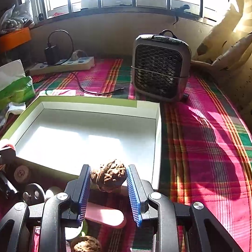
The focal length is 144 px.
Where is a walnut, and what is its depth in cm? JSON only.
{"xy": [108, 177], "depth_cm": 10.8}
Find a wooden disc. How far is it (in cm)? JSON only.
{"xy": [22, 174], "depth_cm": 16.8}
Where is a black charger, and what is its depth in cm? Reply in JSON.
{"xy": [51, 52], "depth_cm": 43.2}
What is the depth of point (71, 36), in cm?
51.8
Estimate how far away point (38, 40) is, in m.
0.540
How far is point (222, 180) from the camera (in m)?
0.150
